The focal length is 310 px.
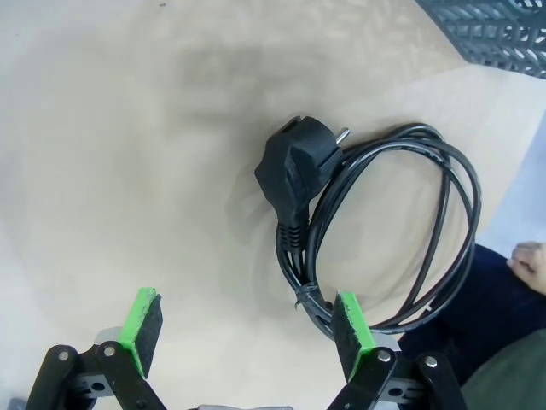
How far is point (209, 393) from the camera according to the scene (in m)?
0.240

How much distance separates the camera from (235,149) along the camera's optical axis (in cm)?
17.2

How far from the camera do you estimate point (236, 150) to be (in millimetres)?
172

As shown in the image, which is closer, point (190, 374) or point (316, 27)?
point (316, 27)

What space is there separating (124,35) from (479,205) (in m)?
0.246

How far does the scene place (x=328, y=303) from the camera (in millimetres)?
203

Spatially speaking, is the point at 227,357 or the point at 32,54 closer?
the point at 32,54

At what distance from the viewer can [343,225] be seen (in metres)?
0.188

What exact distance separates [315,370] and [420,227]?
0.140m

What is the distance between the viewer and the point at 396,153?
174 millimetres

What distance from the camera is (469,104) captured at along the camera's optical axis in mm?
162

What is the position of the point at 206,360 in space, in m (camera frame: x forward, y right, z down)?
(0.225, -0.047, 0.116)

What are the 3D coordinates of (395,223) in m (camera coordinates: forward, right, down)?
(0.189, 0.083, 0.006)

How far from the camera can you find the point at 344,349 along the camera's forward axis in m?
0.109

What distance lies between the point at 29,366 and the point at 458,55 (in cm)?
47.5

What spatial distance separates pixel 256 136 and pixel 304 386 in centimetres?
20.5

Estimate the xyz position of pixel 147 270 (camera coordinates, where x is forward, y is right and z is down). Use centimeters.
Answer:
(19.7, -8.0, 3.8)

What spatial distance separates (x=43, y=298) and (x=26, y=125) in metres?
0.141

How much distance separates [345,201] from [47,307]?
0.251 m

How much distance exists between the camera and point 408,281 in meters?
0.204
